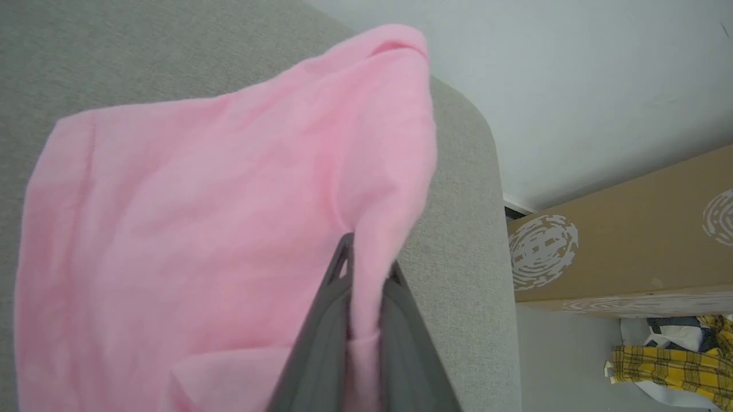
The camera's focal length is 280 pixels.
Query: printed cardboard box visible?
Result: Yes.
